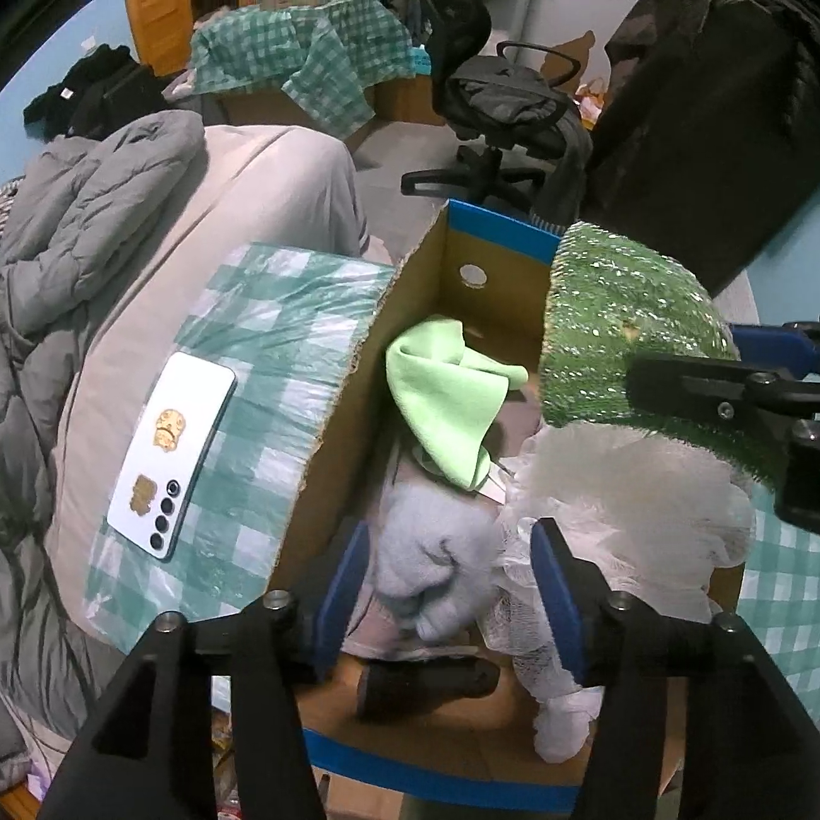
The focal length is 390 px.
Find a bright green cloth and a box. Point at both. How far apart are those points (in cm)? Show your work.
Bright green cloth: pixel (447, 391), depth ≈ 20.5 cm
Box: pixel (468, 752), depth ≈ 16.3 cm
Difference in the image plane ≈ 20.6 cm
Depth difference = 20.5 - 16.3 = 4.2 cm
Distance = sqrt(difference in the image plane^2 + depth difference^2) = sqrt(20.6^2 + 4.2^2) = 21.0 cm
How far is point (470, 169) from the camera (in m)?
1.230
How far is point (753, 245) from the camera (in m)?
0.746
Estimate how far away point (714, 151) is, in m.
0.558
